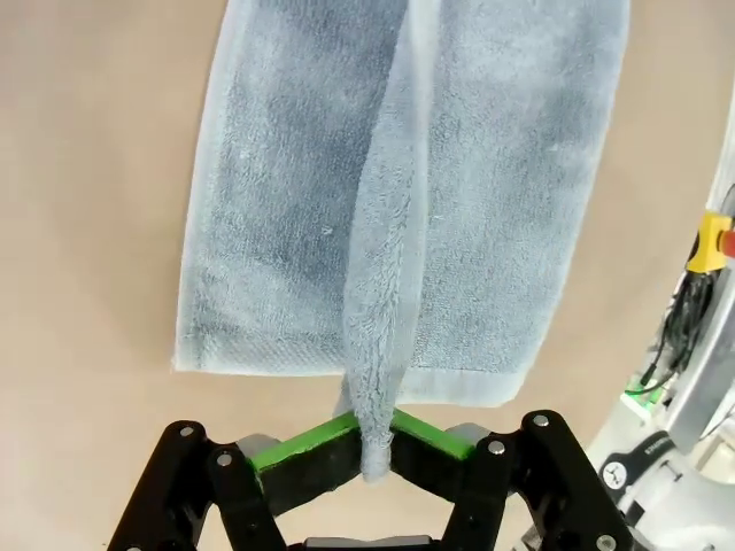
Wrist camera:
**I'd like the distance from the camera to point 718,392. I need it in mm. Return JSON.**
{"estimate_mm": 674}

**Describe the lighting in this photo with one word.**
Bright

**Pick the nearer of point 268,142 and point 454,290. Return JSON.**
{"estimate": "point 268,142"}

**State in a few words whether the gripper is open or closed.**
Closed on the fabric

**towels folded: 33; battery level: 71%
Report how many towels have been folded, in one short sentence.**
33 towels have been folded.

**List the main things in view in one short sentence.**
A blue-grey towel, a black and green gripper, a tan surface, dark cables, a yellow and red item and part of a white machine are in view.

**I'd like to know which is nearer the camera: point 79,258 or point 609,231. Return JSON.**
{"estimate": "point 79,258"}

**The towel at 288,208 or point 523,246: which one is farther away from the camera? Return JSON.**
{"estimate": "point 523,246"}

